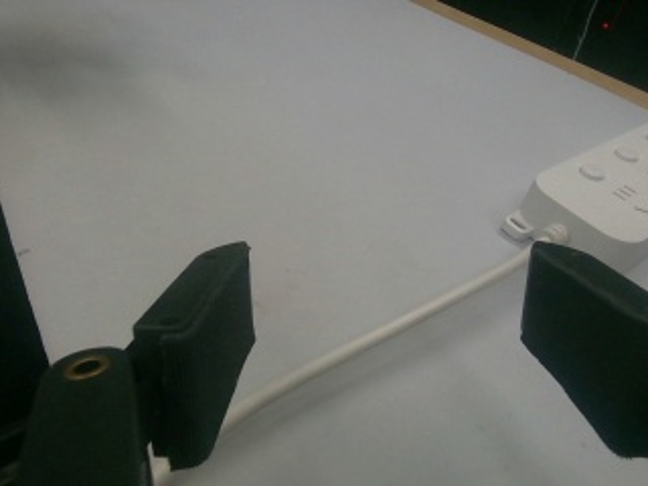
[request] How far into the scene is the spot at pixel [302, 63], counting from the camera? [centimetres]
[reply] 41.7 cm
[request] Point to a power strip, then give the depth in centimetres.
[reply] [644, 187], 25.2 cm
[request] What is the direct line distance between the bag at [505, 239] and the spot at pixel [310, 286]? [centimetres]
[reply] I can't tell, because I don't see any bag.
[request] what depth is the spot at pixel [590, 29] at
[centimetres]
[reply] 175.6 cm
